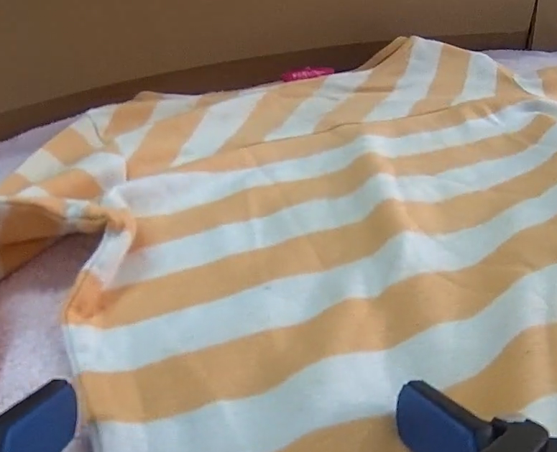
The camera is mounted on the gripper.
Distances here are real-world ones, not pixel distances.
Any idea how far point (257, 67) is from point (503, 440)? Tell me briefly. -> About 36.9 cm apart.
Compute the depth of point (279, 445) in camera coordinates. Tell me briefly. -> Approximately 14.2 cm.
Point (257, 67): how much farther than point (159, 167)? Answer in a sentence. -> The gap is 12.5 cm.
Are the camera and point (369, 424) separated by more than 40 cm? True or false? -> False.
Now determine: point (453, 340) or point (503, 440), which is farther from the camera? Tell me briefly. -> Point (453, 340), I'd say.
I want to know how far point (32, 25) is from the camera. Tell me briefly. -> Maybe 32.7 cm.
